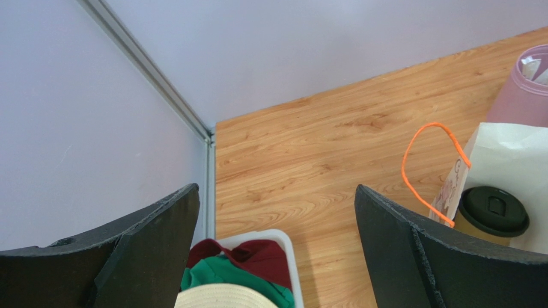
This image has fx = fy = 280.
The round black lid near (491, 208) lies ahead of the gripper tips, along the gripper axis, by 5 in.
